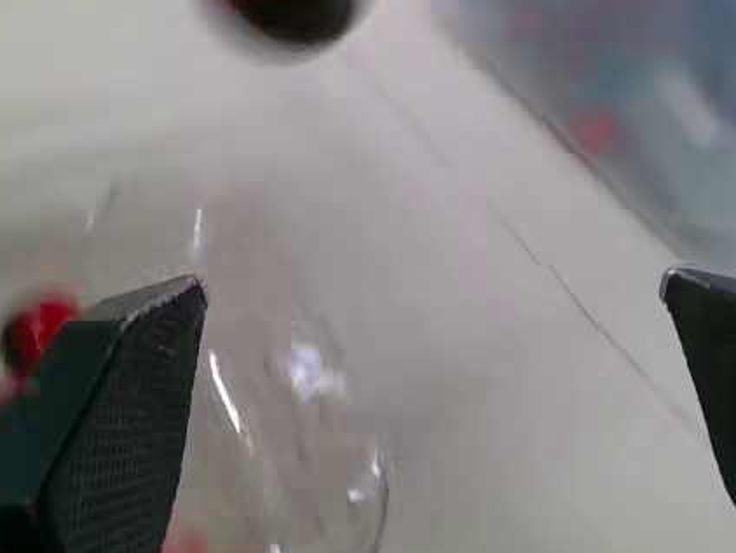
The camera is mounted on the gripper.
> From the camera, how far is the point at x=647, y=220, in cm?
Looks like 42.1 cm.
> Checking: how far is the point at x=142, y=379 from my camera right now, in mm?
Roughly 76 mm from the viewpoint.
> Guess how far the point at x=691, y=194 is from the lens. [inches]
15.5 in, roughly.
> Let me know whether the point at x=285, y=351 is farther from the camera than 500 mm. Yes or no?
No
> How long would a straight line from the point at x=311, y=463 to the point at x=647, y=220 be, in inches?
~10.8 in
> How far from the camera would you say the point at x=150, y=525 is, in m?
Estimated at 0.078 m.
